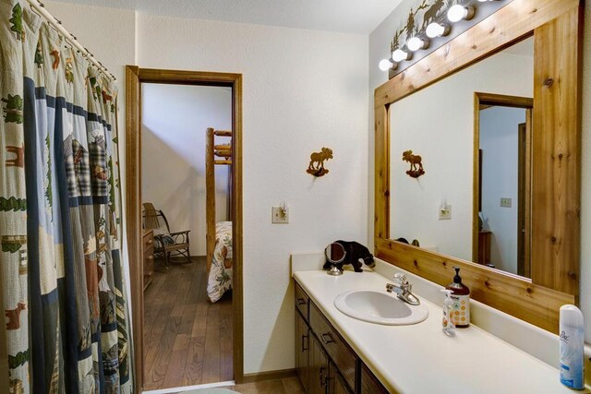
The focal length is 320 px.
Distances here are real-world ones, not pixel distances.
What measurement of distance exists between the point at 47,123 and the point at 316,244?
161 cm

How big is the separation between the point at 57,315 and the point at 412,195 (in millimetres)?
1708

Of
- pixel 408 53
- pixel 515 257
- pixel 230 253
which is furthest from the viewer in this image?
pixel 230 253

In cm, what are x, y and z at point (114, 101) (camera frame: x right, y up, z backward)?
(-102, 54, -182)

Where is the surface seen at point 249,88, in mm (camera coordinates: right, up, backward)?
(-298, 710, -2107)

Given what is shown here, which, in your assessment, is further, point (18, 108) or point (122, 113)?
point (122, 113)

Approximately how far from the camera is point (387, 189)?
2.07m

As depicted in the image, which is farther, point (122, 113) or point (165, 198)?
point (165, 198)

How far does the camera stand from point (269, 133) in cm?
214

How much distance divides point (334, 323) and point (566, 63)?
1.20 metres

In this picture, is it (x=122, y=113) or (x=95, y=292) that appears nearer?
(x=95, y=292)

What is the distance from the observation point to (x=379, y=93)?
211 centimetres

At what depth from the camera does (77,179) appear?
128cm

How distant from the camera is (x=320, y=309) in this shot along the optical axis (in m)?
1.56

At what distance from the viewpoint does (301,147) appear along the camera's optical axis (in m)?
2.19

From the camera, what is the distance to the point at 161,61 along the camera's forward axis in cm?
200

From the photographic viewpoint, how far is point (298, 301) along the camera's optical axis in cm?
207

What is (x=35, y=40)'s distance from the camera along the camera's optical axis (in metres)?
1.02

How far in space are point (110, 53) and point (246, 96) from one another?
2.70ft

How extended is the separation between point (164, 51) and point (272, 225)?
129 centimetres

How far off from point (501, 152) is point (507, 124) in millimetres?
110

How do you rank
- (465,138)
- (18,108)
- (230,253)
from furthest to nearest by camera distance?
(230,253) → (465,138) → (18,108)

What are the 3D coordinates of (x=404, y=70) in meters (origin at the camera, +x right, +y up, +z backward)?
(0.62, 0.73, -1.85)
